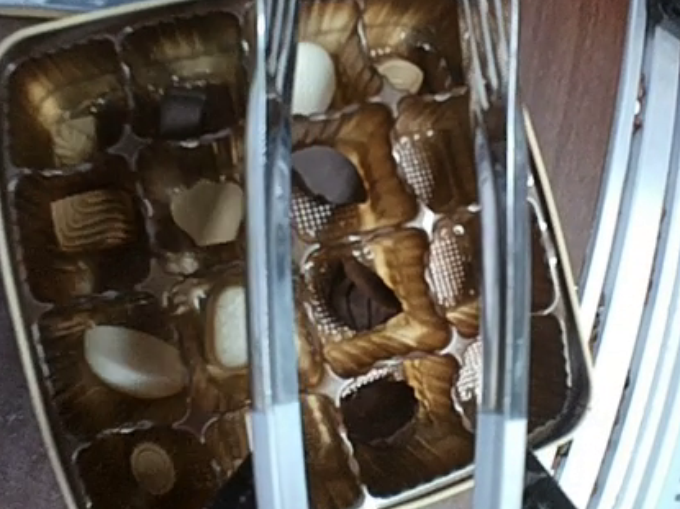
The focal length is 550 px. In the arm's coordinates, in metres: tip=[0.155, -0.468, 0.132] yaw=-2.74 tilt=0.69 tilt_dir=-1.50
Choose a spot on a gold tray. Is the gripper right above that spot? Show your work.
Gold tray: at (84, 174)
Where the gripper would land: (329, 409)
Error right in the picture ~ -0.083 m
Error up in the picture ~ 0.071 m
Picture right, in the arm's axes = (cos(yaw), sin(yaw)) = (cos(-2.74), sin(-2.74)) = (-0.920, -0.391)
Picture up, in the arm's axes = (-sin(yaw), cos(yaw)) = (0.391, -0.920)
Move = error right * picture right + error up * picture up = -0.083 * (-0.920, -0.391) + 0.071 * (0.391, -0.920) = (0.104, -0.033) m
New position = tip + move = (0.155, -0.468) + (0.104, -0.033) = (0.259, -0.501) m
Length of the move = sqrt(0.104**2 + (-0.033)**2) = 0.109 m
Lined up (within 0.02 m)? 0.109 >= 0.02, so no
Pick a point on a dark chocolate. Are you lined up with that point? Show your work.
Dark chocolate: at (328, 177)
Where the gripper would land: (329, 409)
Error right in the picture ~ 0.003 m
Error up in the picture ~ 0.080 m
Picture right, in the arm's axes = (cos(yaw), sin(yaw)) = (cos(-2.74), sin(-2.74)) = (-0.920, -0.391)
Picture up, in the arm's axes = (-sin(yaw), cos(yaw)) = (0.391, -0.920)
Move = error right * picture right + error up * picture up = 0.003 * (-0.920, -0.391) + 0.080 * (0.391, -0.920) = (0.029, -0.075) m
New position = tip + move = (0.155, -0.468) + (0.029, -0.075) = (0.184, -0.543) m
Length of the move = sqrt(0.029**2 + (-0.075)**2) = 0.080 m
Lined up (within 0.02 m)? 0.080 >= 0.02, so no
